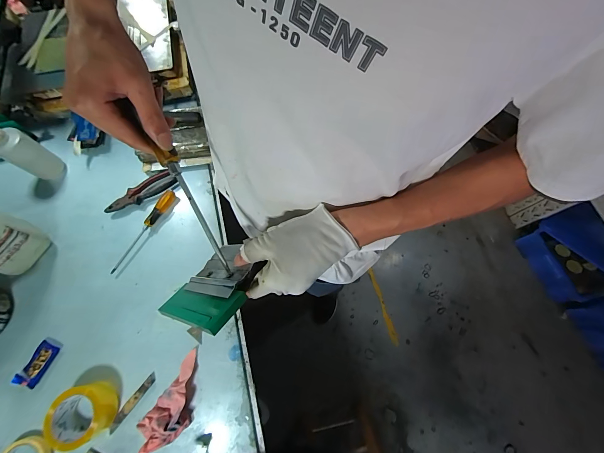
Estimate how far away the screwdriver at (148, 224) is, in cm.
72.0
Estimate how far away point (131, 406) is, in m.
0.60
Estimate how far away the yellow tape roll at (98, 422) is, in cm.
56.3
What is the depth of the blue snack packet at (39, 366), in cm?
62.0
